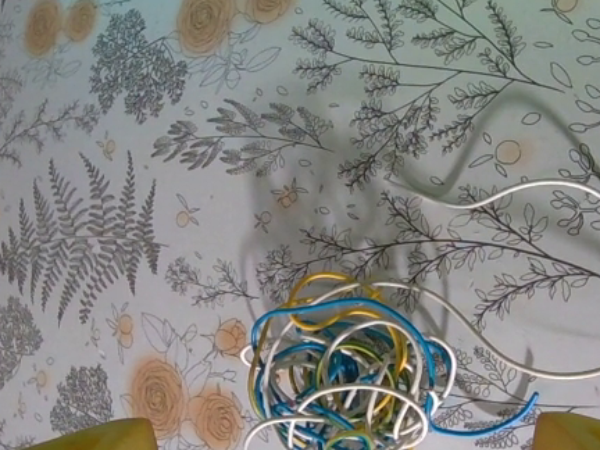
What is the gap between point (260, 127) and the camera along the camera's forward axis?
25.3 cm

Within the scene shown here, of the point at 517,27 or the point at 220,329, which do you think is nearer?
the point at 517,27

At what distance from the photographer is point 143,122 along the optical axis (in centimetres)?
29.9

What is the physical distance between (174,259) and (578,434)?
226 millimetres

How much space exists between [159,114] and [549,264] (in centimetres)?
20.9

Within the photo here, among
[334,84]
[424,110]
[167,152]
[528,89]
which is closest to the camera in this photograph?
[528,89]

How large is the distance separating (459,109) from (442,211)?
0.039 m

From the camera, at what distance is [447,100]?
20.3 centimetres

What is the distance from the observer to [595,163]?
0.172 meters

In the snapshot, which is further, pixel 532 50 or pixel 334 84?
pixel 334 84

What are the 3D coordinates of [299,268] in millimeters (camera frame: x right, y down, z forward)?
(0, 19, 234)

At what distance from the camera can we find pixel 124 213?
0.988 ft

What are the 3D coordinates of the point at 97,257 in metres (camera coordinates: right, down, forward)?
(-0.113, 0.018, 0.311)

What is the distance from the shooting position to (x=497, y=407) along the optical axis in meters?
0.182

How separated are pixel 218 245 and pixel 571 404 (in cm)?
16.4

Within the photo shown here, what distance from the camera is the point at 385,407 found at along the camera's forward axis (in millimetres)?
183

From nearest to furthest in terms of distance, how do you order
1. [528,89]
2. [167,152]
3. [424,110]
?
1. [528,89]
2. [424,110]
3. [167,152]

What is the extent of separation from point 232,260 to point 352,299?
0.087m

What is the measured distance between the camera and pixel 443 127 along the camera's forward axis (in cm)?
20.3

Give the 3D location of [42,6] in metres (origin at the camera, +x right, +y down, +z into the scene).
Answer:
(-0.168, -0.143, 0.367)

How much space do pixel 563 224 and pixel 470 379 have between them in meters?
0.063

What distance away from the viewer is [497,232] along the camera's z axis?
187mm

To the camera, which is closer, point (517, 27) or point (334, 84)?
point (517, 27)
